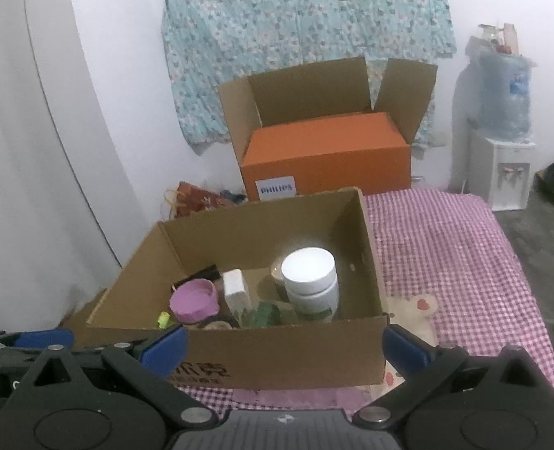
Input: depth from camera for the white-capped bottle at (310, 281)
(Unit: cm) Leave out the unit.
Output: 26.1
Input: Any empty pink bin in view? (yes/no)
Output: No.
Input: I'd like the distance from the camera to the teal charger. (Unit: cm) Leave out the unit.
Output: Teal charger not found.
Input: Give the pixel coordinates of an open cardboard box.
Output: (300, 350)
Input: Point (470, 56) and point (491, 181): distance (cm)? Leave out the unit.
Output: 59.2
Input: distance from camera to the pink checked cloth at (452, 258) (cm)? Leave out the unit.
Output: 38.0
